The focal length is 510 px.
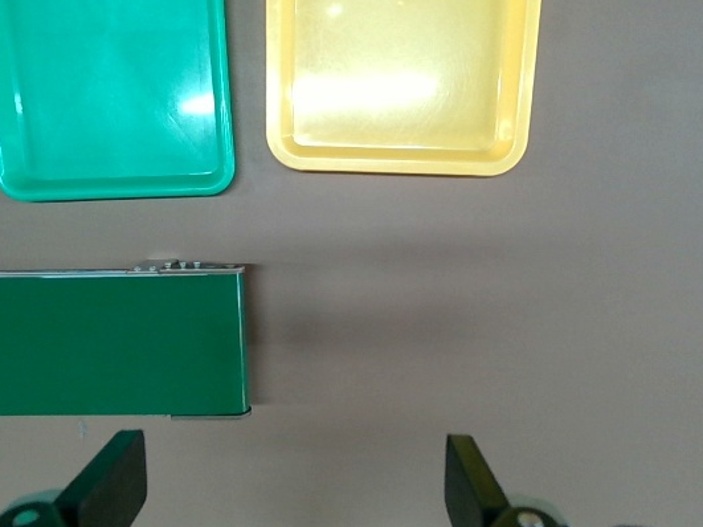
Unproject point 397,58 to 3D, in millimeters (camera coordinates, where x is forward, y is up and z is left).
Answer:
(525, 210, -47)

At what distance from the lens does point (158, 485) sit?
2.018 ft

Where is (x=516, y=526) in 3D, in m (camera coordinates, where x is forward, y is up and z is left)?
(0.104, -0.053, -0.033)

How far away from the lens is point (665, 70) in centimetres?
53.4

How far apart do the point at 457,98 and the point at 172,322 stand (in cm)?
37.1

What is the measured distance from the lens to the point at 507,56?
1.712 feet

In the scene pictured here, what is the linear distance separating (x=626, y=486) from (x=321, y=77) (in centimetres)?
59.9

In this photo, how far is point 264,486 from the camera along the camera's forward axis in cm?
61.8

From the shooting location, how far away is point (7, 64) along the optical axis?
513 mm

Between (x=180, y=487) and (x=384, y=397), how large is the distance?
27.4cm

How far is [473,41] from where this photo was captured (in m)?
0.522

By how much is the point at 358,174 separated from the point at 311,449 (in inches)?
12.90

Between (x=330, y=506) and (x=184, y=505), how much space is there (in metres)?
0.179

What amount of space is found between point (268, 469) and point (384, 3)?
1.762 ft

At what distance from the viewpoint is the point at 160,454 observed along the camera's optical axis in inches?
23.90

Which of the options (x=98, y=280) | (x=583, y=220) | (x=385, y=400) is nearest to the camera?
(x=98, y=280)

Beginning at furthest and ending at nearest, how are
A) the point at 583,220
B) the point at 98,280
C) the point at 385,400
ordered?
1. the point at 385,400
2. the point at 583,220
3. the point at 98,280

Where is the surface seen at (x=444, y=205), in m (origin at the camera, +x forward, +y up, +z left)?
(0.555, 0.062, -0.099)

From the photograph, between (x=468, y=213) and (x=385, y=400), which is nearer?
(x=468, y=213)

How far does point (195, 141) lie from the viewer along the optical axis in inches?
21.04

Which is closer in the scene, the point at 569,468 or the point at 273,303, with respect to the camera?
the point at 273,303

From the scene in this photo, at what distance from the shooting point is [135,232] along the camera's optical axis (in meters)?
0.553

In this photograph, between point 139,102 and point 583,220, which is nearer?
point 139,102
